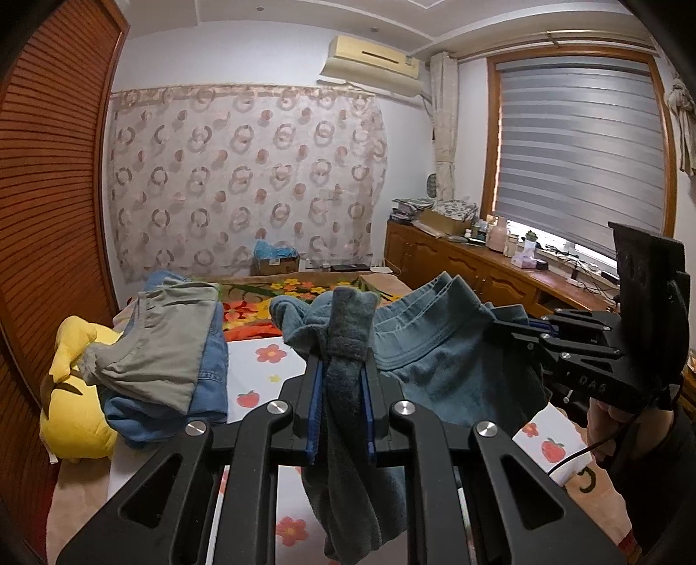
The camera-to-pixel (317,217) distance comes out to seven feet.
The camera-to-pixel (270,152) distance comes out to six feet.
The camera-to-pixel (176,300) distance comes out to one foot.
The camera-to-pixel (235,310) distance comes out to four feet.
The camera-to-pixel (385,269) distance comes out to seven feet.
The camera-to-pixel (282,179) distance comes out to six feet.
